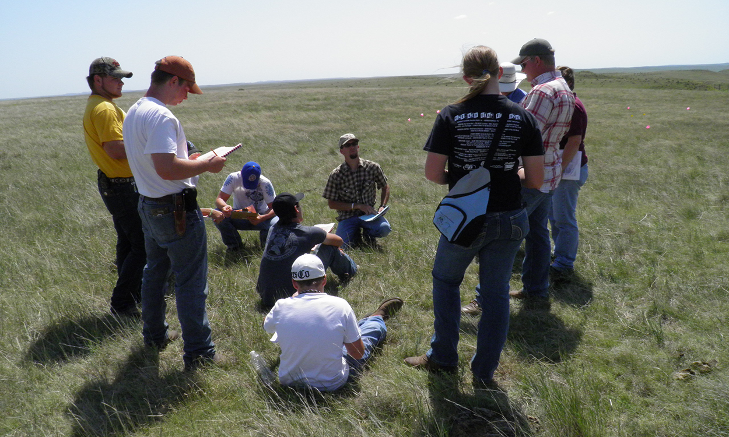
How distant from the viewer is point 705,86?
45438 mm

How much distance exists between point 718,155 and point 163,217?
12.6 meters

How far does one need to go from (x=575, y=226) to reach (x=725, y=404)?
2.36 metres

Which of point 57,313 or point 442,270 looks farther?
point 57,313

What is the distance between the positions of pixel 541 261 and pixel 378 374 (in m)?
1.98

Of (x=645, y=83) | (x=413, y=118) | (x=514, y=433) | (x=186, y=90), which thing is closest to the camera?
(x=514, y=433)

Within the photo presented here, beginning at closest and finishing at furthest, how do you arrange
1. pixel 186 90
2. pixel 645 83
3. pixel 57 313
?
1. pixel 186 90
2. pixel 57 313
3. pixel 645 83

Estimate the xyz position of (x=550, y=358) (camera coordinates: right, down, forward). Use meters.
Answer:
(1.40, 1.06, 3.38)

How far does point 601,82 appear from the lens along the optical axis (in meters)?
53.6

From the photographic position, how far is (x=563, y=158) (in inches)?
164

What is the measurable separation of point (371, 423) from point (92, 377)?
2.12 meters

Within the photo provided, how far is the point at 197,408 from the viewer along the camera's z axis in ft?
9.58

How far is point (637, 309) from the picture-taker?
4.05 metres

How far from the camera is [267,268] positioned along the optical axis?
4133 mm

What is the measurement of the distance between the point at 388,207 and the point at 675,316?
325cm

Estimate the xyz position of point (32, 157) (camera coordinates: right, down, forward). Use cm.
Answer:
(-928, -170, 1256)

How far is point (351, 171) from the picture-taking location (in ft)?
19.4

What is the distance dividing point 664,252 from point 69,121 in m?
25.1

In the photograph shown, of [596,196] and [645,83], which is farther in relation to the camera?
[645,83]

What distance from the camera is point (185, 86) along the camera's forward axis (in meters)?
3.04

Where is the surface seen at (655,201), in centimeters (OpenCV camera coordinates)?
(474, -27, 731)

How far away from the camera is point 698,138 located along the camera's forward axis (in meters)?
13.7

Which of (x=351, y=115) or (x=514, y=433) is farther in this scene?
(x=351, y=115)
